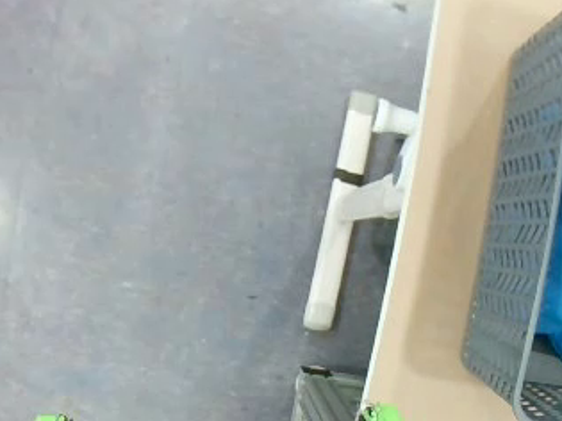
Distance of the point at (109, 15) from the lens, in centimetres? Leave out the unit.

133.9

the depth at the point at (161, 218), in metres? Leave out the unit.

1.334

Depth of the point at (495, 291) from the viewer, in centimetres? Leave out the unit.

45.6

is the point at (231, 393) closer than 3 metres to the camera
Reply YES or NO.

YES

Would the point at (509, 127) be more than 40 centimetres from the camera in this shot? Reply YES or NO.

YES

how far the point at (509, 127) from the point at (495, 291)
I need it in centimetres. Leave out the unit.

13.2

